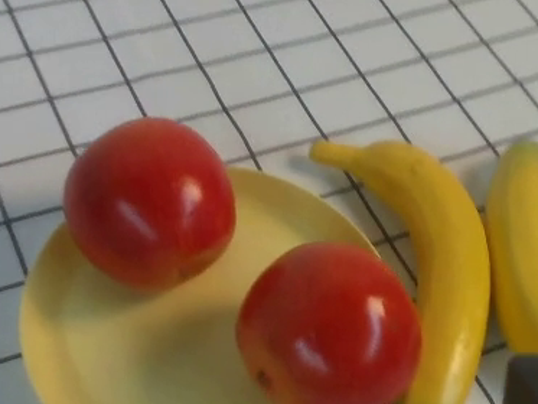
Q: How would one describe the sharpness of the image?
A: Slightly soft and blurry
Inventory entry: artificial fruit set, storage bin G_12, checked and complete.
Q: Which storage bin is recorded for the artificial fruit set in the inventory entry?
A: G_12
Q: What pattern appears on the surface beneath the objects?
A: A grid of dark lines
Q: To grasp the apples at (149, 199), what opening width is needed?
A: 0.080 meters
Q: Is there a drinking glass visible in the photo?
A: No
